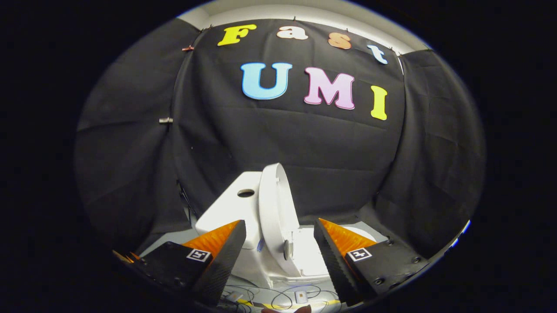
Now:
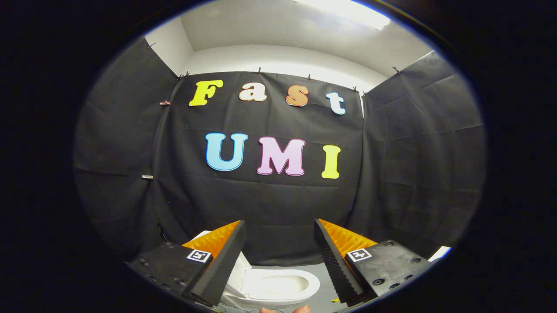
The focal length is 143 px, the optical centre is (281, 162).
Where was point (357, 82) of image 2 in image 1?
[390, 45]
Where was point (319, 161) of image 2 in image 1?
[368, 99]
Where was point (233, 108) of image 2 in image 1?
[271, 44]
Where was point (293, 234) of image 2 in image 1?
[338, 180]
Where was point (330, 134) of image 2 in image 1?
[376, 78]
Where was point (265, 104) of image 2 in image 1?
[307, 42]
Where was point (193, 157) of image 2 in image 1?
[226, 87]
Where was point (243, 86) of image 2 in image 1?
[280, 28]
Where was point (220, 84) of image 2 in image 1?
[253, 27]
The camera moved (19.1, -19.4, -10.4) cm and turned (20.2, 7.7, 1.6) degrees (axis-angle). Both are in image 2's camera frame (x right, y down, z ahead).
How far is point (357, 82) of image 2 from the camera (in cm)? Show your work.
Same point in image 1: (390, 45)
Lens distortion: too large to triangulate
Estimated depth ≈ 134.1 cm
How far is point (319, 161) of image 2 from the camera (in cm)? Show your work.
Same point in image 1: (368, 99)
Lens distortion: too large to triangulate
Estimated depth ≈ 108.6 cm
